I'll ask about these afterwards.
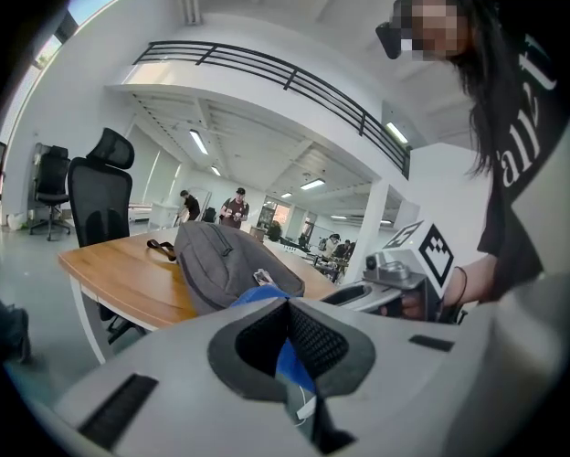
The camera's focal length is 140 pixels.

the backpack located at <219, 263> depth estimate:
0.25 m
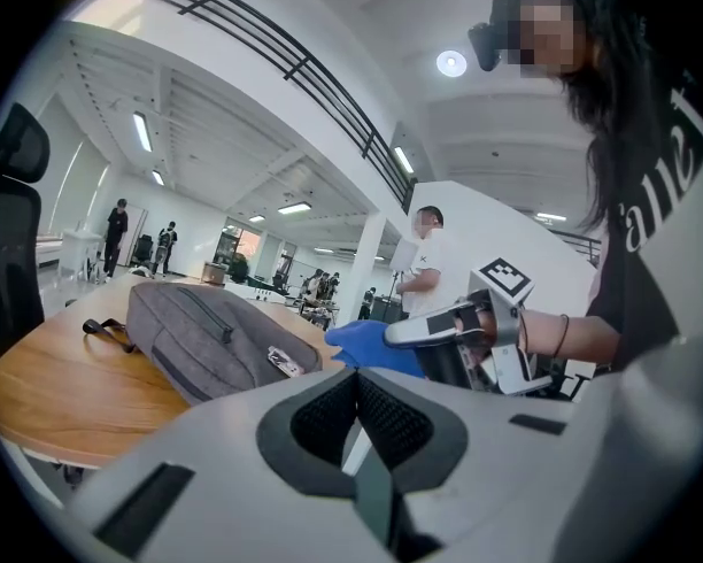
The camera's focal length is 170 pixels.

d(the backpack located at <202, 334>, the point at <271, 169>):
3.09 m
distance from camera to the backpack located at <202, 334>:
0.21 m
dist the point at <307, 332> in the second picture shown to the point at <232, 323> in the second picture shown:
0.57 m
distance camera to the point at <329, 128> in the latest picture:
1.69 m
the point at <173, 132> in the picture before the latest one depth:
2.85 m
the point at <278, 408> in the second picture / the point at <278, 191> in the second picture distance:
4.01 m
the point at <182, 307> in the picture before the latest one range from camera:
0.23 m
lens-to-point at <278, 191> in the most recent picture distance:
3.24 m
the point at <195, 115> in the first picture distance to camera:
2.09 m
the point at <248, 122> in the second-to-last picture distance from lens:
2.21 m
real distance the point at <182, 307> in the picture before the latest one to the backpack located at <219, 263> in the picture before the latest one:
0.13 m
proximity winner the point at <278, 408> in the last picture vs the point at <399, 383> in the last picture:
the point at <278, 408> in the last picture
